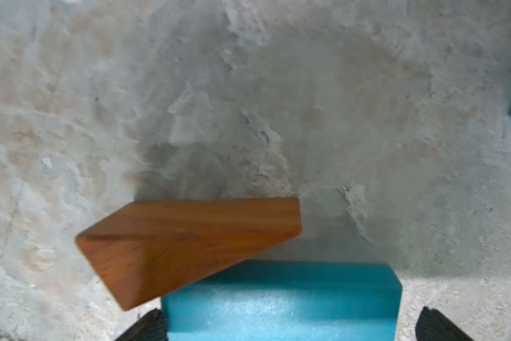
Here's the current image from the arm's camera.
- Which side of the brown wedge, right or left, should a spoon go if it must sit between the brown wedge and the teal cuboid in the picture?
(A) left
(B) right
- B
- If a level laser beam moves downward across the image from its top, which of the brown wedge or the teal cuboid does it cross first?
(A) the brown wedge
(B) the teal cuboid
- A
